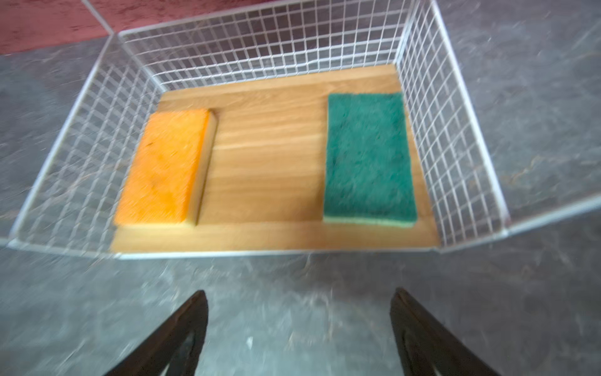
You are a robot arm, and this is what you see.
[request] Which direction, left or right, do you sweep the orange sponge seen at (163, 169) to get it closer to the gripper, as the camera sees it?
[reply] Right.
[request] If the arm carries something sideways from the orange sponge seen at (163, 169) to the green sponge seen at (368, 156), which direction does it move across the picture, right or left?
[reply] Right.
